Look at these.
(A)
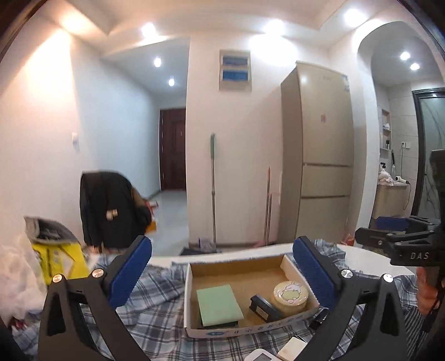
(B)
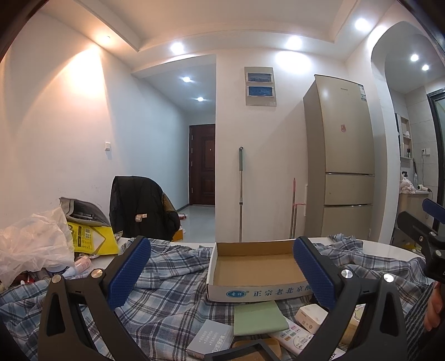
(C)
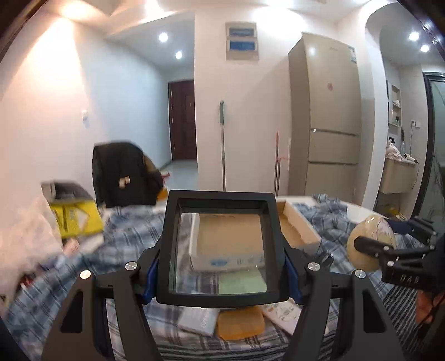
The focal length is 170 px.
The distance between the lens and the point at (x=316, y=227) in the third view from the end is 1.2 m.
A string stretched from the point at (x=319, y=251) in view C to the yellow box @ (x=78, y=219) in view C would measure 0.6 m.
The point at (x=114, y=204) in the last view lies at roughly 1.3 m from the camera.
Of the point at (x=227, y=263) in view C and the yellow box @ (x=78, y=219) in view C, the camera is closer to the point at (x=227, y=263) in view C.
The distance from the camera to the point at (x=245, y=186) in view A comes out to 1.7 m.
